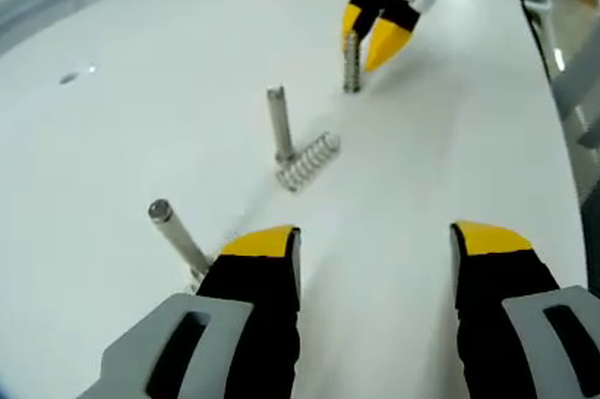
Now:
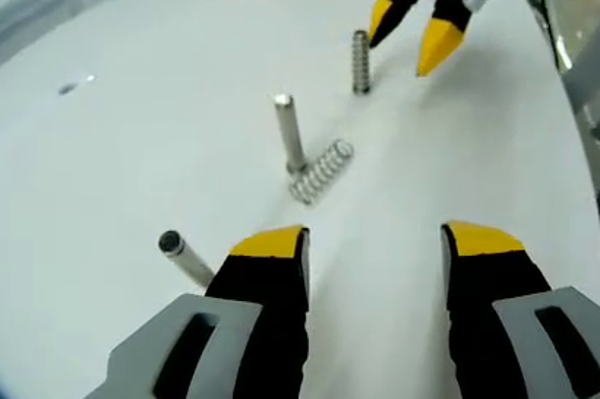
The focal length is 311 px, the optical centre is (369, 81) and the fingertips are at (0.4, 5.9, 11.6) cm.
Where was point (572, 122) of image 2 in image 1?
[558, 124]
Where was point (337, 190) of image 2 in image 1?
[323, 180]
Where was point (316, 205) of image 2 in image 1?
[302, 192]
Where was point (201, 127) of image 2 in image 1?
[196, 118]
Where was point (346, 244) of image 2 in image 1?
[335, 239]
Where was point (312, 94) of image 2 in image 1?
[304, 90]
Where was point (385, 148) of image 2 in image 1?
[373, 143]
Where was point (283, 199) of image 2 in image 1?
[270, 186]
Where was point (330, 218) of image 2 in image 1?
[317, 210]
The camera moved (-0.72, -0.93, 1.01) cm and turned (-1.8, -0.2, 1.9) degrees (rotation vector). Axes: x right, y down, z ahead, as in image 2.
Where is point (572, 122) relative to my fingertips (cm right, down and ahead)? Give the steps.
In image 1: (558, 124)
Lens distortion: too large to triangulate
Estimated depth: about 24.1 cm
Right of the camera: about 18.8 cm
Down from the camera: about 3.7 cm
Offset = (right, down, depth) - fingertips = (18.8, 3.7, 24.1) - (0.4, 5.9, 11.6) = (18.4, -2.2, 12.5) cm
Between the fingers? no
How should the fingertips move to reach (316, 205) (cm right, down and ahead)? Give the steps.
In image 1: (302, 192)
Lens distortion: small
With the camera's turn undone = (302, 192) rotated by (1.8, 0.2, -1.9) degrees = (307, 183)
Parallax in y = 183 - 205 = -22 px
Pixels from centre = 183 - 81 = 102 px
Depth = (focal length * move down - pixels from centre * move ahead) / parallax = (311 * (-0.93) - 102 * 1.01) / (-22) = (-289.23 - 103.02) / (-22) = -392.25 / (-22) = 17.8 cm
Right of the camera: about -3.2 cm
Down from the camera: about 7.6 cm
Offset = (right, down, depth) - fingertips = (-3.2, 7.6, 17.8) - (0.4, 5.9, 11.6) = (-3.6, 1.7, 6.2) cm
Between the fingers? no
